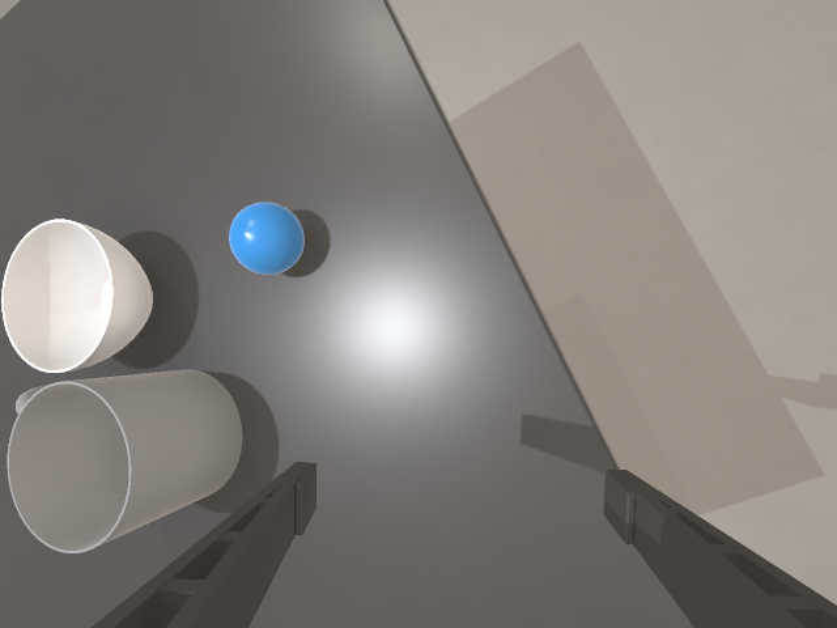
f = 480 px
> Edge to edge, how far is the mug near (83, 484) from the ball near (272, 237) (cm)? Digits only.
7.5
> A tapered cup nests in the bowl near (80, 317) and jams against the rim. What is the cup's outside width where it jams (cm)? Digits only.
8.5
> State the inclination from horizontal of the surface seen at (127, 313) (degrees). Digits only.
77
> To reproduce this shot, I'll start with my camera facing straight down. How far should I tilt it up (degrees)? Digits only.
18
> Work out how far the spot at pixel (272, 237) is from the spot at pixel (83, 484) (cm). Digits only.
17.8
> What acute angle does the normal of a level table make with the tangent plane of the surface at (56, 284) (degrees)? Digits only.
27
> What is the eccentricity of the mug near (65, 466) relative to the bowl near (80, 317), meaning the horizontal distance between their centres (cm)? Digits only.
9.9
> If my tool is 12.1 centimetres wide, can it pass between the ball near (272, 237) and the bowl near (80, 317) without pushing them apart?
No.
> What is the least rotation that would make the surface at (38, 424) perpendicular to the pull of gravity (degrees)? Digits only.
90
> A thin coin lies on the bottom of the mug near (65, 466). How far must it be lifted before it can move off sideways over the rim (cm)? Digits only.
7.3
